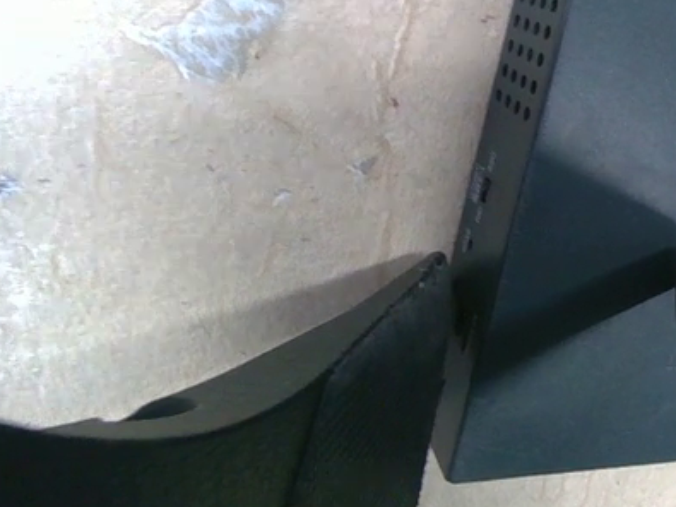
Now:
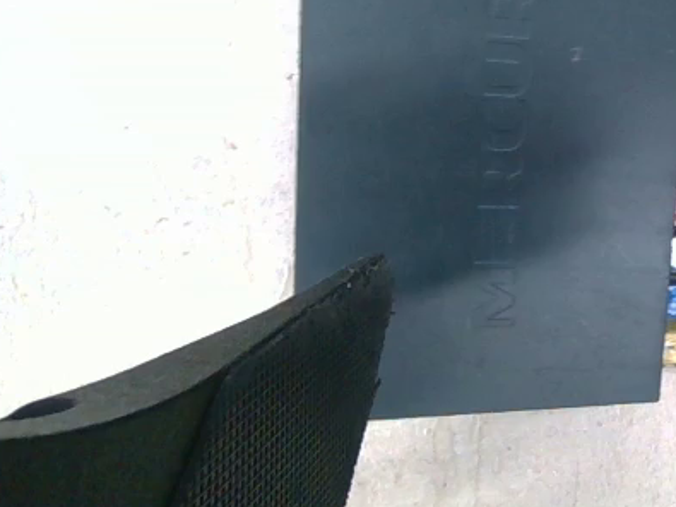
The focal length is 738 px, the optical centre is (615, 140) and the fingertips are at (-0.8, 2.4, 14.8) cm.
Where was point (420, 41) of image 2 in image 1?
out of view
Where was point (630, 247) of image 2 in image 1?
out of view
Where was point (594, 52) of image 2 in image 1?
out of view
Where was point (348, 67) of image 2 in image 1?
[621, 31]
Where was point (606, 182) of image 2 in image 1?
out of view
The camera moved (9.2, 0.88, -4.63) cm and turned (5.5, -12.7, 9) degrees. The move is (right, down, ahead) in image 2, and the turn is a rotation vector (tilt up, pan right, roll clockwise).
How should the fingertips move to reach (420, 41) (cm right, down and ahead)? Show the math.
In image 1: out of view, so can't triangulate
Depth by eye ≈ 18.1 cm
Right of the camera = (x - centre x) × depth / focal length = (420 - 615) × 18.1 / 738 = -4.8 cm
Down from the camera = (y - centre y) × depth / focal length = (41 - 140) × 18.1 / 738 = -2.4 cm
Offset = (right, down, depth) - fingertips = (-4.8, -2.4, 18.1) - (-0.8, 2.4, 14.8) = (-4.0, -4.8, 3.3) cm
Is that point where the fingertips would close? no
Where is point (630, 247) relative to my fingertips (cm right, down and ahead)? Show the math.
In image 1: out of view, so can't triangulate
Depth by eye ≈ 20.4 cm
Right of the camera = (x - centre x) × depth / focal length = (630 - 615) × 20.4 / 738 = 0.4 cm
Down from the camera = (y - centre y) × depth / focal length = (247 - 140) × 20.4 / 738 = 3.0 cm
Offset = (right, down, depth) - fingertips = (0.4, 3.0, 20.4) - (-0.8, 2.4, 14.8) = (1.2, 0.6, 5.6) cm
Is that point where the fingertips would close? no
